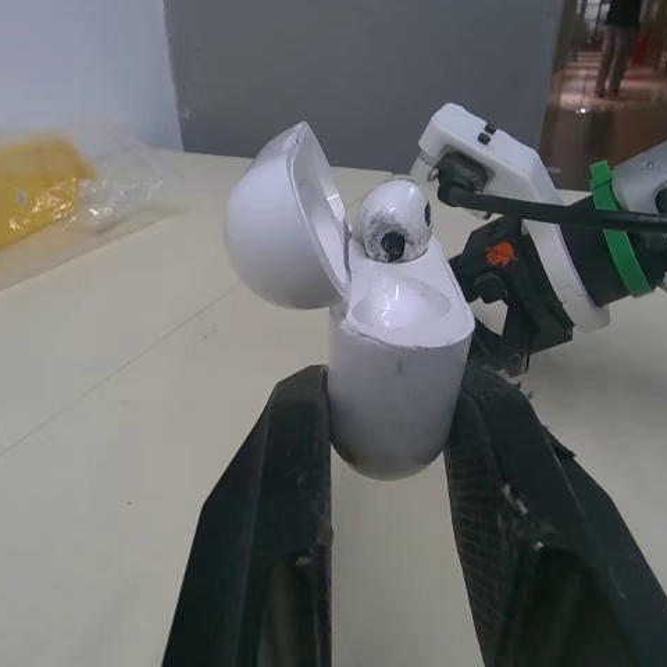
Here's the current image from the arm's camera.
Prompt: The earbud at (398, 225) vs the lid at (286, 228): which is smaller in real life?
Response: the earbud

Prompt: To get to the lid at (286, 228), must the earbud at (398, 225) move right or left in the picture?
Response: left

